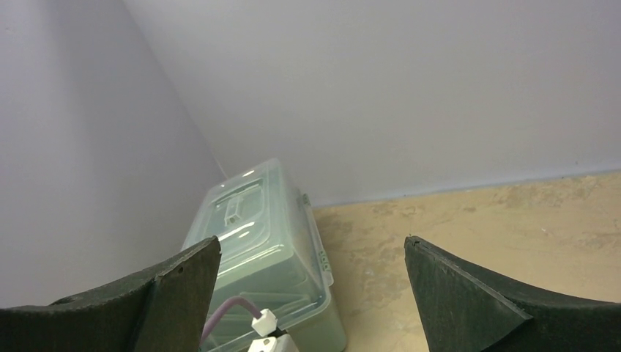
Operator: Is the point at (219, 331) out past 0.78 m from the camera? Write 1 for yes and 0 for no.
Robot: 0
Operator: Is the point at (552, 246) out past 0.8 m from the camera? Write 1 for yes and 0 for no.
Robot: 0
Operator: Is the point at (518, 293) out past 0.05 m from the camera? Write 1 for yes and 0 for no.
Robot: 1
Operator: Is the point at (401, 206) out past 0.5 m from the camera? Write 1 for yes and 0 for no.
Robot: 1
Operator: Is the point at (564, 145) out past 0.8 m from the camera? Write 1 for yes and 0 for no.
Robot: 0
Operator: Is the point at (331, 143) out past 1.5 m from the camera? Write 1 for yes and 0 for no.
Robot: 0
